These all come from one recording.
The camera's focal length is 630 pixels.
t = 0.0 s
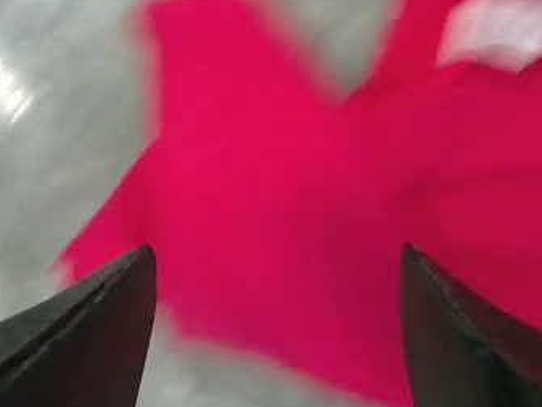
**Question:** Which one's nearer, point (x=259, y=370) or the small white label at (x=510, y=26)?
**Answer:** small white label at (x=510, y=26)

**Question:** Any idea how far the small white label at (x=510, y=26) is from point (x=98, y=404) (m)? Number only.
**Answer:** 0.201

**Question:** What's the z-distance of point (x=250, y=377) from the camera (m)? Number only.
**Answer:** 0.280

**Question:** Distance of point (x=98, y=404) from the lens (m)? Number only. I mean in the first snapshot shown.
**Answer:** 0.109

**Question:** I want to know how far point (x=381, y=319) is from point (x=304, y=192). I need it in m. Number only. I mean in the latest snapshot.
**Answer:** 0.056

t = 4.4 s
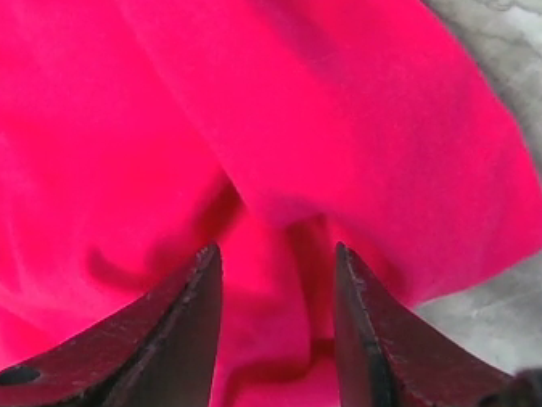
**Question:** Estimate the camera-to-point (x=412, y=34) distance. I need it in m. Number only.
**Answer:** 0.153

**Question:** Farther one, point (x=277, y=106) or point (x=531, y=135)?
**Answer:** point (x=531, y=135)

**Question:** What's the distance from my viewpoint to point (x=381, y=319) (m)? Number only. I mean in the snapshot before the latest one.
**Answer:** 0.239

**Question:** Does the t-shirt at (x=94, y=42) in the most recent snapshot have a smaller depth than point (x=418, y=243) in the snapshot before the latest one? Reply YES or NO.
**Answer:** YES

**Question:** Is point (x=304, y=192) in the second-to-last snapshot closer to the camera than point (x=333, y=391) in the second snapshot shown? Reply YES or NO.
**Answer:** NO

